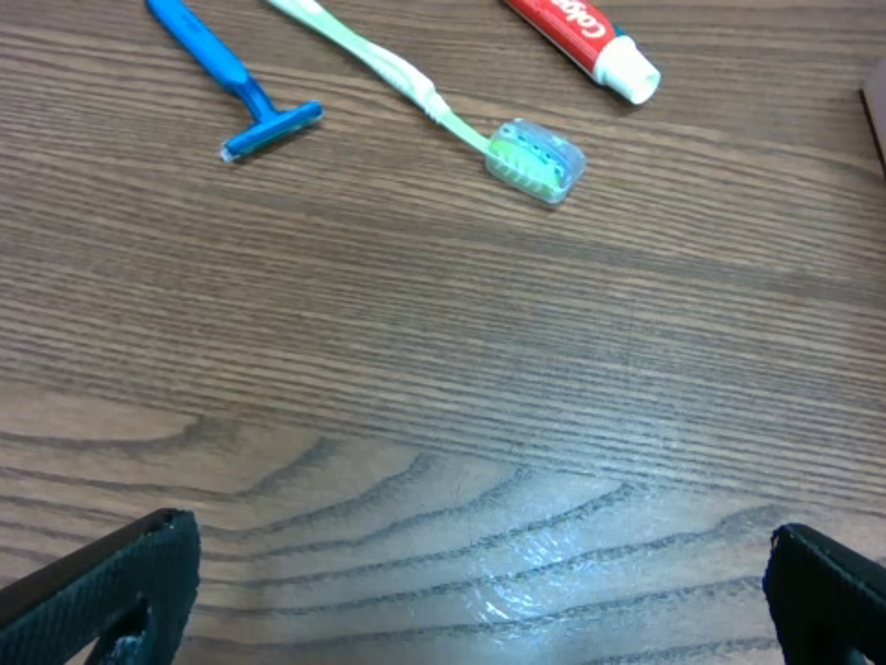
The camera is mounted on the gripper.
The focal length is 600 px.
The gripper is lined up with the red toothpaste tube @ 586,37 once it moves 4.6 centimeters right and 7.4 centimeters up.
The sideways correction needed to align the end effector with the toothbrush @ 423,93 is 2.3 centimeters left.
Seen from the gripper's frame, the fingertips reach the blue razor @ 229,74 by moving 9.7 centimeters left, 6.1 centimeters up and 18.1 centimeters forward.
In the tool frame, the up-or-down offset from the tool line to the toothbrush @ 423,93 is 5.3 centimeters up.
